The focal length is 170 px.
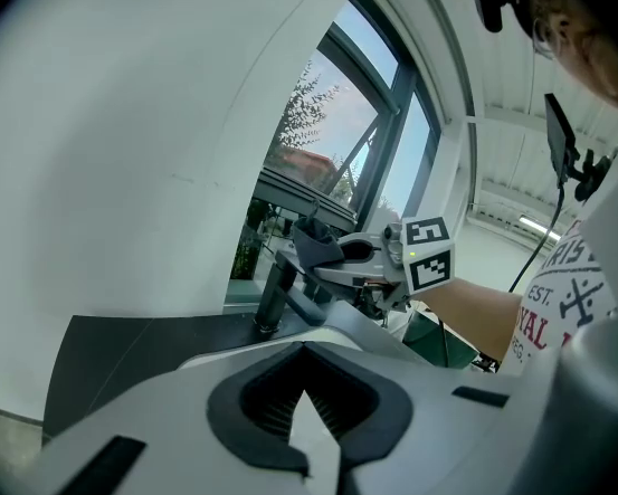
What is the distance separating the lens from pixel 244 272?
3.867 feet

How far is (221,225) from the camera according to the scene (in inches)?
12.29

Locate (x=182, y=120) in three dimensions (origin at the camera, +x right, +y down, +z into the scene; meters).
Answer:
(-0.206, -0.218, 0.204)

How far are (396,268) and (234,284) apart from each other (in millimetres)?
1088

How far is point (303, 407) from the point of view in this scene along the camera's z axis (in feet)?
0.717

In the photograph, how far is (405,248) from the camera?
19.4 centimetres

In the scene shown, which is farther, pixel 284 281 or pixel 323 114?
pixel 323 114

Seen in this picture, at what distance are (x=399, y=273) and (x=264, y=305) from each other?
0.285 metres

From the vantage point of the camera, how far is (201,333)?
10.89 inches

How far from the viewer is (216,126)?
242 millimetres

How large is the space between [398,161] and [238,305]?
1593 mm

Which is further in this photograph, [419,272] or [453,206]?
[453,206]

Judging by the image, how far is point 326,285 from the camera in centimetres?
25.8

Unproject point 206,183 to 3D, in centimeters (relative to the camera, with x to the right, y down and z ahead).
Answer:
(-18.5, -11.9, 26.9)

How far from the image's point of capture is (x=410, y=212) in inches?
62.65

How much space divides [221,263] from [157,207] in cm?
17.0

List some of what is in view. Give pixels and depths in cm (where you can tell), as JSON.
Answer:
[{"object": "stiff dark metal faucet", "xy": [276, 289], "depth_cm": 33.5}, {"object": "plain white wall", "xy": [112, 142]}, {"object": "dark cloth", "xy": [313, 232], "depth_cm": 24.4}, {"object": "window", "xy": [335, 142]}]

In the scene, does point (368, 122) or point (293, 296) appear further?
point (368, 122)
